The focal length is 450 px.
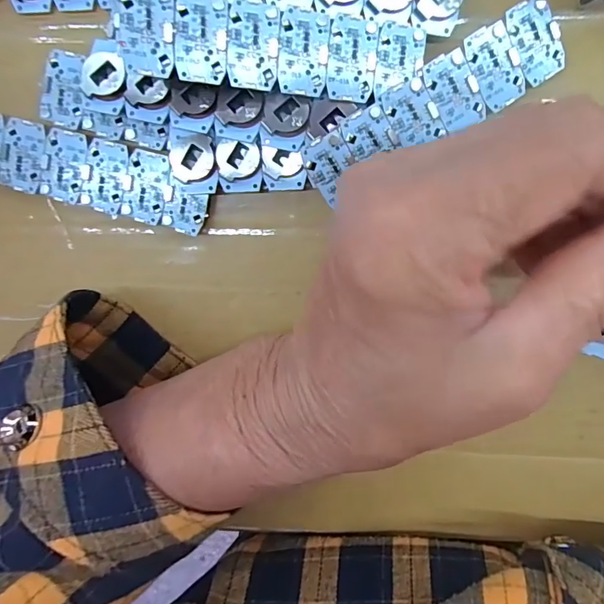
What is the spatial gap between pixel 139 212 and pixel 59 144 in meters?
0.044

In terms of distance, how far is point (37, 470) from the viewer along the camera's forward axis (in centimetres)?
15.4

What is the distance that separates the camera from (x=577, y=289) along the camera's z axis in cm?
10.6

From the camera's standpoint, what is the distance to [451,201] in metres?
0.089

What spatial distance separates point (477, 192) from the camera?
0.088 m

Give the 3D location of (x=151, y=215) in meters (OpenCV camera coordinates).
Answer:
(-0.063, -0.038, 0.196)

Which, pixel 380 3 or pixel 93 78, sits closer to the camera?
pixel 380 3

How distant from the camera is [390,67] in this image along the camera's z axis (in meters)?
0.160

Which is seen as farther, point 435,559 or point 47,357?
point 435,559

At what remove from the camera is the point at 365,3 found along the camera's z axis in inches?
6.02

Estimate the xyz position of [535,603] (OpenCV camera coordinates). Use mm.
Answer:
(87, 110, 167)

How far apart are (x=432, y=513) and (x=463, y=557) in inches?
0.95

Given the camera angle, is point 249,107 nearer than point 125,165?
Yes

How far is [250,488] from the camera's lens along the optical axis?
0.143m

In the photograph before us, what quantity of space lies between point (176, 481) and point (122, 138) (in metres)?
0.136

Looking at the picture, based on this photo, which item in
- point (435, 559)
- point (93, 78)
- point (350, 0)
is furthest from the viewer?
point (435, 559)

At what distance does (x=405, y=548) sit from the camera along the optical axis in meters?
0.207

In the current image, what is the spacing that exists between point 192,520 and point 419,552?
10.9cm

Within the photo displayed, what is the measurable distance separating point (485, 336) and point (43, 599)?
172 millimetres

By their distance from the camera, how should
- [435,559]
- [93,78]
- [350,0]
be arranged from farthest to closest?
1. [435,559]
2. [93,78]
3. [350,0]

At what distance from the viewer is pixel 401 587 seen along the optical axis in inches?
7.71

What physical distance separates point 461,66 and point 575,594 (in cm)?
19.8

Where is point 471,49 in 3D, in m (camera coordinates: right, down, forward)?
(0.063, -0.094, 0.153)
